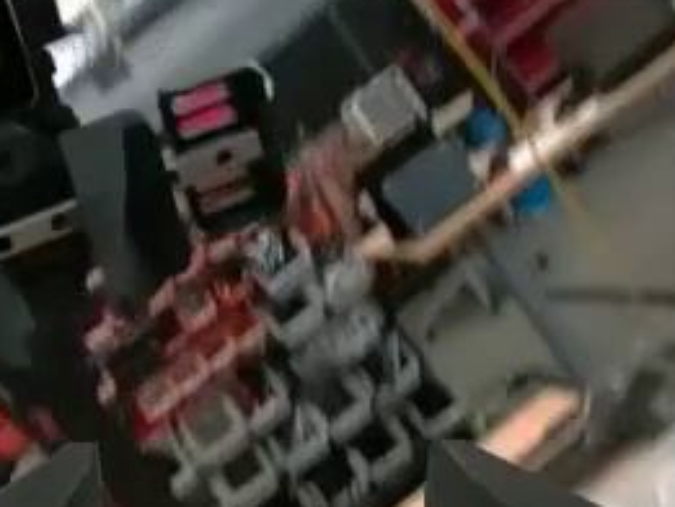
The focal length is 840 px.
**Question:** Give the 3D distance separating point <272, 412> and point <487, 208>. Report lengths in meters. A rough figure will do. Just the number.
**Answer:** 0.8

**Question:** which is deeper point <487, 208> or point <528, 226>
**Answer:** point <528, 226>

**Question:** What's the z-distance of point <241, 415> from the camera? Report lengths in meters. A rough figure will do. Just the number.
**Answer:** 2.3

**Question:** Range to point <272, 412>? Report lengths in meters. A rough figure will do. Just the number.
**Answer:** 2.3

**Question:** I'm wondering how far point <376, 213> is from point <96, 234>. Report lengths in meters. A rough figure will do. Just the number.
**Answer:** 2.3

**Question:** Checking: how far is point <539, 16> from my camera right now? Report lengths in meters. A rough figure will do. Just the number.
**Answer:** 5.0

**Question:** How far off is point <376, 213> from whoever took this picture? Report lengths in meters. A rough figure will do. Just the number.
**Answer:** 2.5

